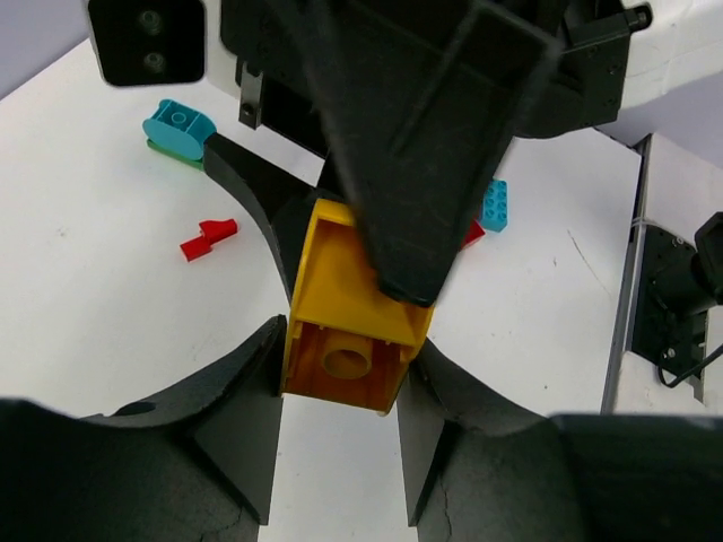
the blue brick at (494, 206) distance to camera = 51.8 cm
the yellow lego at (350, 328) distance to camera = 10.8 cm
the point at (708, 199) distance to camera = 64.6 cm
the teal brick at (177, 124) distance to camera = 42.5 cm
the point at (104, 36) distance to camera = 16.4 cm
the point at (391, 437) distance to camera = 39.6 cm
